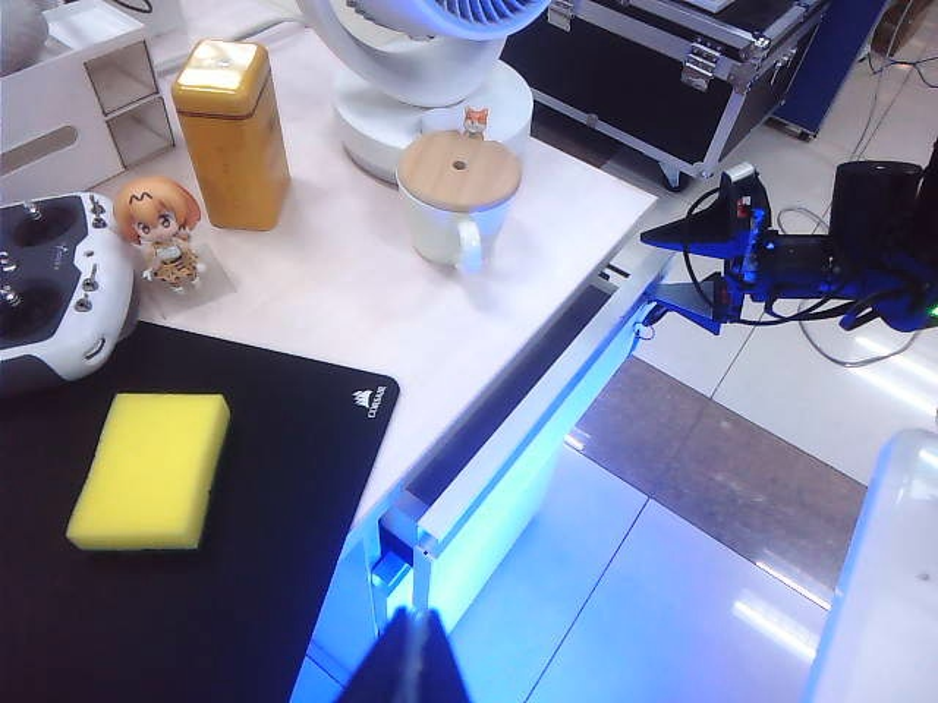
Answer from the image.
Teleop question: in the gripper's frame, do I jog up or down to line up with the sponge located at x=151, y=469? Down.
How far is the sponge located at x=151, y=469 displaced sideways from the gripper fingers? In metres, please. 0.196m left.
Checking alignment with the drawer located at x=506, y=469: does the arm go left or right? Right.
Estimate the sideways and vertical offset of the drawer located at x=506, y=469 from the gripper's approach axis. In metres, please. 0.025m right, 0.239m down.
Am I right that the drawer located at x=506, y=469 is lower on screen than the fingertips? No.
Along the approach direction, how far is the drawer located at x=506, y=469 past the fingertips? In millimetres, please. 330mm.
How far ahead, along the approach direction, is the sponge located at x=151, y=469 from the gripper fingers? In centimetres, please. 25.8cm.
